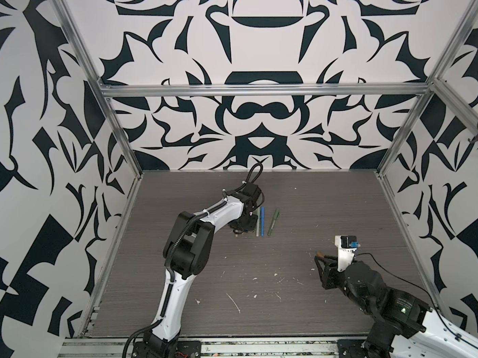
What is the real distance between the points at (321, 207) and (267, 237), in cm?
28.7
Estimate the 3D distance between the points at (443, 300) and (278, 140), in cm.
86.9
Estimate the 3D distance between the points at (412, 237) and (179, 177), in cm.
107.5
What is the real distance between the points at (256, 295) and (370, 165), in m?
0.868
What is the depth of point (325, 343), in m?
0.776
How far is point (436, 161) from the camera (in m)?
0.938
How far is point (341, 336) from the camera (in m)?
0.790
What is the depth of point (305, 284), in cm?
89.5
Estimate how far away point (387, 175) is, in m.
1.291
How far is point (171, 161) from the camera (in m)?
1.257
